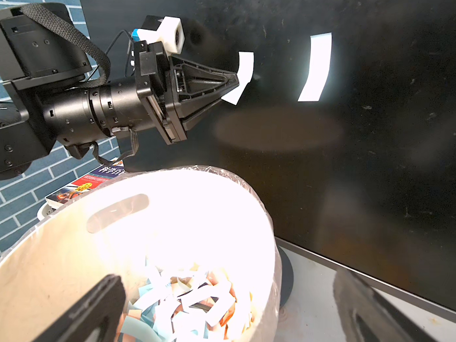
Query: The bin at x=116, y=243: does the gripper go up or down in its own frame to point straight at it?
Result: down
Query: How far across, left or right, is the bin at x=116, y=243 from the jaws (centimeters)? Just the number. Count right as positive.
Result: -16.0
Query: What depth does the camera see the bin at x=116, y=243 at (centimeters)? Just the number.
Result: 33.2
